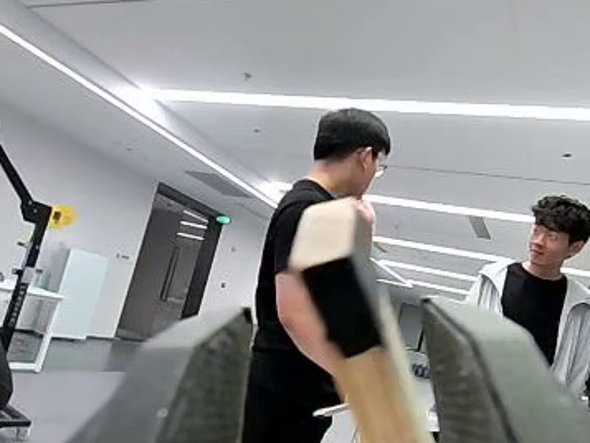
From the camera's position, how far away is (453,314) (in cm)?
8.1

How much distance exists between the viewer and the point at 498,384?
0.064m

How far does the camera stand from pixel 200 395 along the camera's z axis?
0.067 m

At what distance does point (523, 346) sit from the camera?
72 millimetres

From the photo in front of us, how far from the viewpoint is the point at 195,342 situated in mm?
69

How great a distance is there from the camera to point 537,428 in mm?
57
